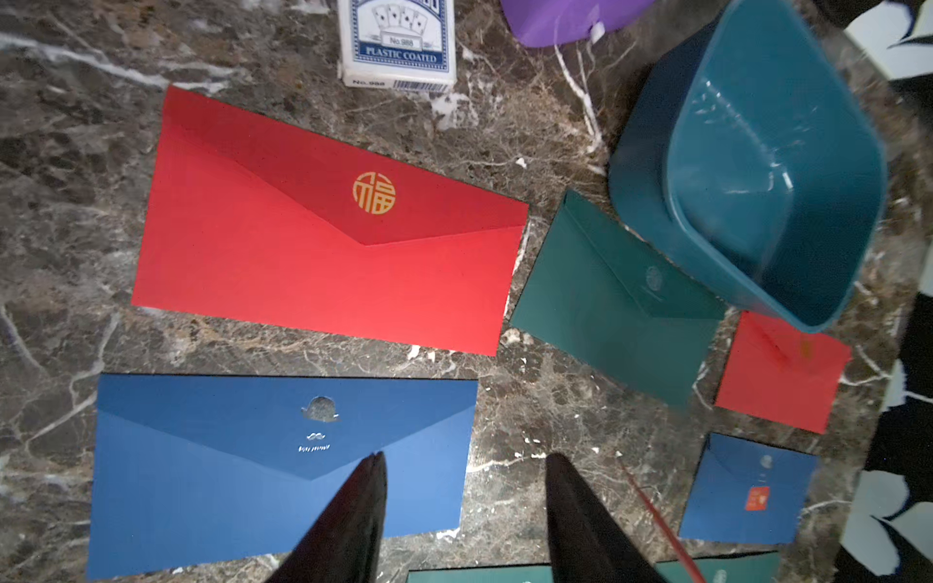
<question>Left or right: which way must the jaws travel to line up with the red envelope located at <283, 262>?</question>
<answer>left</answer>
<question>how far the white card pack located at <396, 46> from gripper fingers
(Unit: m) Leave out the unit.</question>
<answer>0.202</answer>
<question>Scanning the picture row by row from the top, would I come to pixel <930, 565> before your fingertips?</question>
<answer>no</answer>
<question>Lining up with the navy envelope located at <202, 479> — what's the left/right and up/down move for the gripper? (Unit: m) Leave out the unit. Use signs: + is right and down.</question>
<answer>-0.152, 0.097</answer>
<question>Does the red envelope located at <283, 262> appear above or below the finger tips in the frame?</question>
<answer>above</answer>
